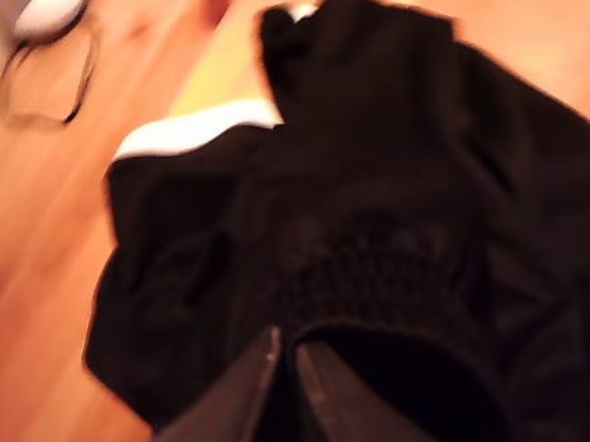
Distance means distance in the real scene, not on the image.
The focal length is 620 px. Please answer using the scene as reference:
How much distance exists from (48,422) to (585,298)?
0.324 m

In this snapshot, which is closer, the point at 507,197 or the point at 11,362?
the point at 507,197

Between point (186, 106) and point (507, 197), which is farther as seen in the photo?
point (186, 106)

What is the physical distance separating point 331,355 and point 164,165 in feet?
0.953

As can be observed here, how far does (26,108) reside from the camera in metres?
0.552

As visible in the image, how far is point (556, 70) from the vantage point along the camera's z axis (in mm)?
328

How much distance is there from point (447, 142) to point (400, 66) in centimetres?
5.9

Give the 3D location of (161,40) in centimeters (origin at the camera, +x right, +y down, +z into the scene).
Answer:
(-10.7, -14.6, 49.7)

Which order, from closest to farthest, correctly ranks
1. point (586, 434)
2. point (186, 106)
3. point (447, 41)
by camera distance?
point (586, 434)
point (447, 41)
point (186, 106)

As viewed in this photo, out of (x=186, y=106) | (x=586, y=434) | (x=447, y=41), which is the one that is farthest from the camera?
(x=186, y=106)

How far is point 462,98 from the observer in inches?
12.43

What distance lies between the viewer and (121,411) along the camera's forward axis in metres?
0.375

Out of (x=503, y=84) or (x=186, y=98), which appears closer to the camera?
(x=503, y=84)

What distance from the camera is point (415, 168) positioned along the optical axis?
0.299 meters

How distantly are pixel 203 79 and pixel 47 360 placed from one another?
226mm

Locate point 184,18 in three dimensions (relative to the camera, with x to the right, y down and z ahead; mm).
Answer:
(-89, -163, 496)

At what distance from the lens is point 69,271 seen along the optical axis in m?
0.444

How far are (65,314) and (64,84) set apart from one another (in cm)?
21.9

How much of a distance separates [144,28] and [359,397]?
0.478 meters

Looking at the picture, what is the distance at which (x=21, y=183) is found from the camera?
0.513m

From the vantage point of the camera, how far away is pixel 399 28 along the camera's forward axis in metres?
0.348

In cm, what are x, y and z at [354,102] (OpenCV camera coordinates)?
(3.2, -6.5, 33.9)

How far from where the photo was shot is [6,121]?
55.9 centimetres
